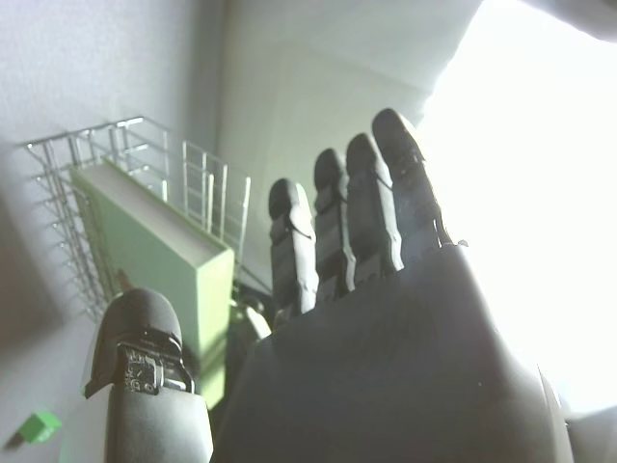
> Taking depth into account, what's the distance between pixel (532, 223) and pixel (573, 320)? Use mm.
198 millimetres.
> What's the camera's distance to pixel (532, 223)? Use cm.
40 centimetres.
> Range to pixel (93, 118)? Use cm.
28 centimetres.
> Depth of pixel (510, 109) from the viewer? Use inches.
13 inches.
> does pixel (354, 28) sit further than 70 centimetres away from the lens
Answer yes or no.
No.
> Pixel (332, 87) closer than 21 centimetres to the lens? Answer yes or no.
No.
